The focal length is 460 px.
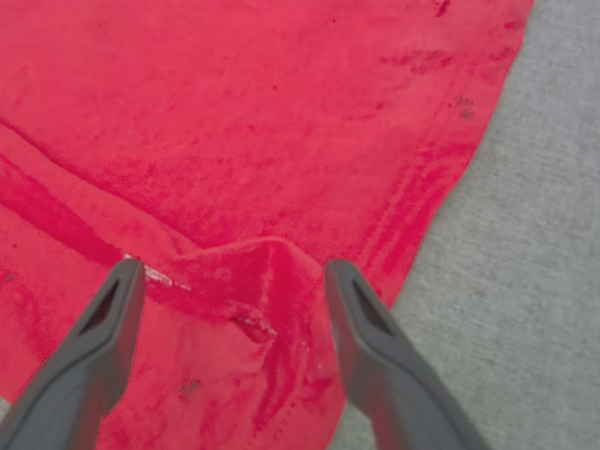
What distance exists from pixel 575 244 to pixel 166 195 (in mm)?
143

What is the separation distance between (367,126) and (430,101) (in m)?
0.027

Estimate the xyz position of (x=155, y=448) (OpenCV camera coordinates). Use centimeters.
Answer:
(-4.3, 6.7, 12.9)

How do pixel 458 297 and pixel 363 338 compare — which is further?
pixel 458 297

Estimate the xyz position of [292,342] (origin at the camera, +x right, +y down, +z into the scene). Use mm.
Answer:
(-2, 36, 142)

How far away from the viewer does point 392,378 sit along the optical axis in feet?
0.257

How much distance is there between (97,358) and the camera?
75 millimetres

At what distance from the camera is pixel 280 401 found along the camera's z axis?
13.6 cm

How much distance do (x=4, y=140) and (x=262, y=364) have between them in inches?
5.17

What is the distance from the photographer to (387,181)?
0.172 m

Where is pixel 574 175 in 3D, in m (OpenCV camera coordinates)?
(0.098, -0.018, 0.181)

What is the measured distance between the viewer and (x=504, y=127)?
0.618 ft

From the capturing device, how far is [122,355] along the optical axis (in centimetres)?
8.3

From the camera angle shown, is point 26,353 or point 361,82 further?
point 361,82

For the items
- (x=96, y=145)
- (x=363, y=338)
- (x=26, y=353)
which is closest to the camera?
(x=363, y=338)

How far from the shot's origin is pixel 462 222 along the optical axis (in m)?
0.169

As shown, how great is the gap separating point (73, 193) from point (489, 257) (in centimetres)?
14.7

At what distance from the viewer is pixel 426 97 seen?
0.190 metres

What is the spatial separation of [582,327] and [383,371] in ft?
0.355

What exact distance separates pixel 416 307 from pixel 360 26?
124 millimetres

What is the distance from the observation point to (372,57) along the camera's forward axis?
7.82 inches

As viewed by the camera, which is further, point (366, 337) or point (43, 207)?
point (43, 207)

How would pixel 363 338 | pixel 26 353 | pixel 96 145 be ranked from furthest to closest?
pixel 96 145, pixel 26 353, pixel 363 338
